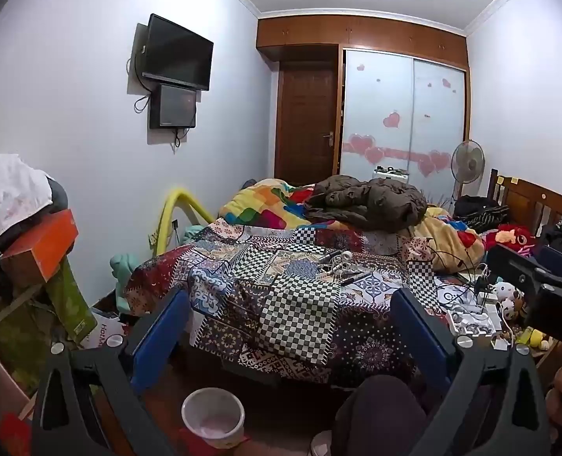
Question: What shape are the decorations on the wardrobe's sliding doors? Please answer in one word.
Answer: Hearts

Question: How far away does the brown door @ 305,123 sit from the point where this was shot? Report lengths in cm. Roughly is fine.
Answer: 304 centimetres.

Question: Could you check which is nearer to the camera, the dark television @ 178,52 or the bed @ 290,283?
Answer: The bed.

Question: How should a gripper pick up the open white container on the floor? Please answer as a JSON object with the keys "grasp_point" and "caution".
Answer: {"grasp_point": "the upper rim, with one finger inside and one outside the wall", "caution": "grip gently and keep it upright in case there is anything inside"}

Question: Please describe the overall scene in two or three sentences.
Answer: The photo shows a cluttered bedroom with a bed covered in a dark patchwork-style cloth, on which rumpled bedding is piled. Behind the bed are a wardrobe with pale sliding doors and a brown door, while dark screens hang on the white wall to the left. Various belongings crowd both sides of the room, and parts of a dark gripper appear in the foreground.

